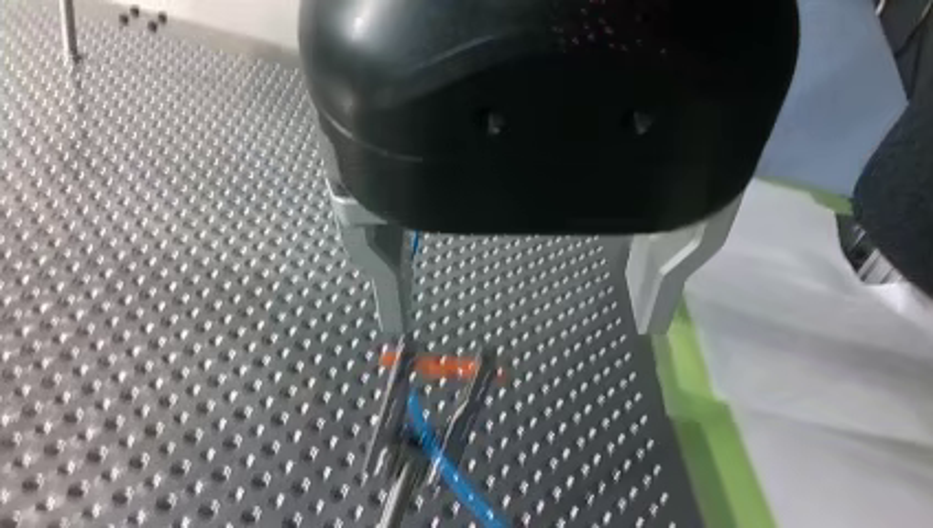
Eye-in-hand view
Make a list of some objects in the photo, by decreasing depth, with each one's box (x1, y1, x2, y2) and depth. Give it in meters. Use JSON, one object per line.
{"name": "green tape", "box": [761, 178, 854, 216], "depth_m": 0.882}
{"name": "white paper sheet", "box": [687, 183, 933, 528], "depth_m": 0.552}
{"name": "green tape", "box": [654, 304, 777, 528], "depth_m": 0.429}

